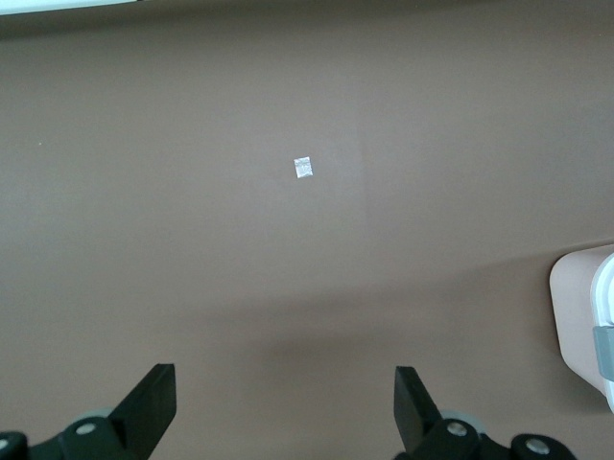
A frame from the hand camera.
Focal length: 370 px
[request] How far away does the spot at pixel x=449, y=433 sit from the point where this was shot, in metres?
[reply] The camera is 0.103 m from the spot at pixel x=449, y=433.
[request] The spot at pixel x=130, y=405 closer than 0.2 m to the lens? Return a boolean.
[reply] True
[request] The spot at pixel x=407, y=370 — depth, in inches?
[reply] That's 5.7 in.
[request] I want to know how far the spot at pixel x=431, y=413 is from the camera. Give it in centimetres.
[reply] It's 11.6 cm away.
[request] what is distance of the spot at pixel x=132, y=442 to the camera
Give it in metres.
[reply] Depth: 0.113 m.
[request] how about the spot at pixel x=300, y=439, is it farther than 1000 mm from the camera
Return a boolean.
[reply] False
